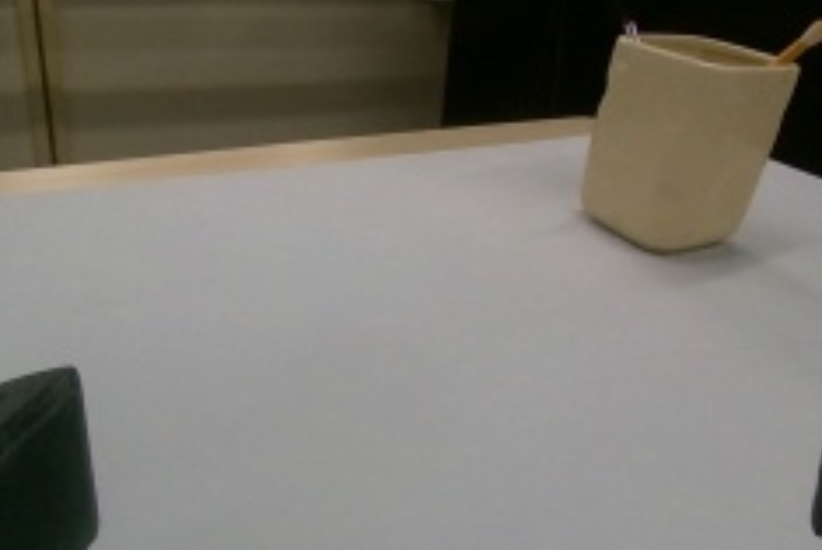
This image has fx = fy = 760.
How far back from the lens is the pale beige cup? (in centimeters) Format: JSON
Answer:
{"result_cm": 40.3}
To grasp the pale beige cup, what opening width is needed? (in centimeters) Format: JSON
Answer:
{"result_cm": 10.0}
